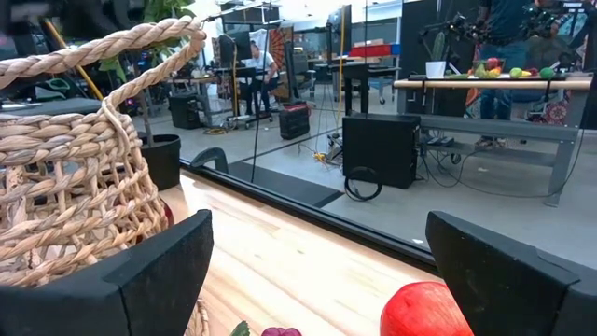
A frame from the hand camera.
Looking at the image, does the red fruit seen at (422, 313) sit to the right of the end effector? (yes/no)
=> Yes
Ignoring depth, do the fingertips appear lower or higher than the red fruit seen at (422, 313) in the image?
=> Higher
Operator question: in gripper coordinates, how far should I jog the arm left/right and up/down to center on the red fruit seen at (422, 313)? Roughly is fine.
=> Right by 8 centimeters and down by 12 centimeters
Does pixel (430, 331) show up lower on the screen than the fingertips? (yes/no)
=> Yes
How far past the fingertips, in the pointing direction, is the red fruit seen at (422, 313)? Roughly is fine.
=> About 7 centimeters
